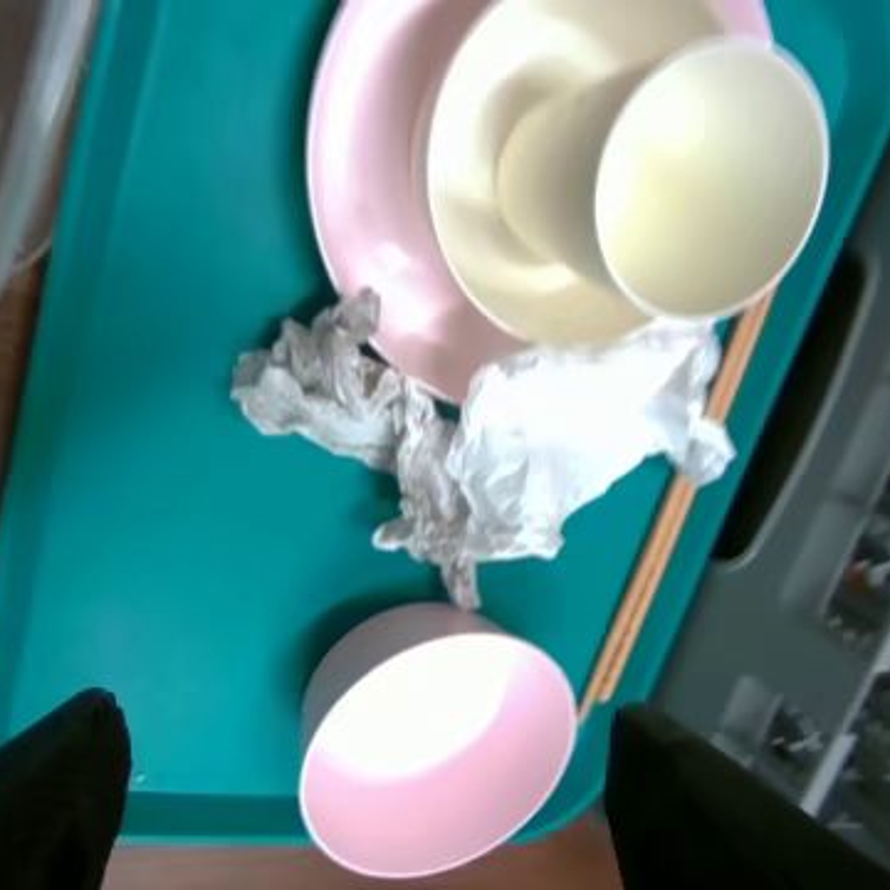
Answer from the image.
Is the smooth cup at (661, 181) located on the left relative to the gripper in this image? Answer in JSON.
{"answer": false}

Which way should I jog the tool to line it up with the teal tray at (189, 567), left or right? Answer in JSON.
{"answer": "left"}

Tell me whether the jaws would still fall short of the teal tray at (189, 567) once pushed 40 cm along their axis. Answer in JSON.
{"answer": false}

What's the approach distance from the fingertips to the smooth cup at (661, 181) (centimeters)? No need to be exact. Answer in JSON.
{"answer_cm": 16}

